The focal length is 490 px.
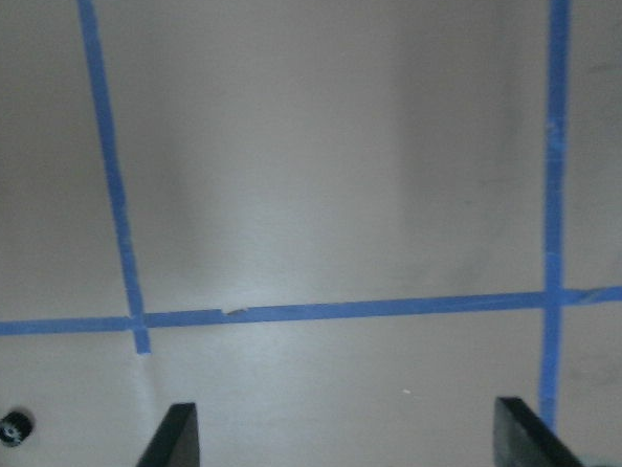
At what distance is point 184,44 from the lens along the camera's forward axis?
0.26 meters

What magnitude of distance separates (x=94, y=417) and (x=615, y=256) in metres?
0.34

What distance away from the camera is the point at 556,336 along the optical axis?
10.93 inches

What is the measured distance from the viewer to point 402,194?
269 mm

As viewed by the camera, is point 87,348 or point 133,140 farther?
point 87,348

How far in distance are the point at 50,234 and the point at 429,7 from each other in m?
0.25

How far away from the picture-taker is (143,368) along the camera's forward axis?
0.31 metres

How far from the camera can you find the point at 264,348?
300mm

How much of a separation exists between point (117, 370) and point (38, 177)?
13.1cm

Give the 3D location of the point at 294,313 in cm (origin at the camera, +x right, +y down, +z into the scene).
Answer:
(-1.0, 4.8, 29.2)

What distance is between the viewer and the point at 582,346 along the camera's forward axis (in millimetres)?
277

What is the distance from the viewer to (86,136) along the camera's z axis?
0.923 ft

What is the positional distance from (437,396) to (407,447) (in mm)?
40

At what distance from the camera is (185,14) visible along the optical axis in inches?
10.22

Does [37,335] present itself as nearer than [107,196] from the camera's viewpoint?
No

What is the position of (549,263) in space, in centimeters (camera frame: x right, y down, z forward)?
(13.1, 1.6, 26.8)

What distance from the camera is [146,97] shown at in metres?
0.27

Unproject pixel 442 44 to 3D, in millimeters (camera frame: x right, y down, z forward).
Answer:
(67, -96, 249)

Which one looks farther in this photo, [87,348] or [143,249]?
[87,348]

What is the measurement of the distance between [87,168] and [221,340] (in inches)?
5.16

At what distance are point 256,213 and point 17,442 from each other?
9.37 inches

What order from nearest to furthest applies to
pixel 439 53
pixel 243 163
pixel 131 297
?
pixel 439 53
pixel 243 163
pixel 131 297

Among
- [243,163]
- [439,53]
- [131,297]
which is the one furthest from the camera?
[131,297]
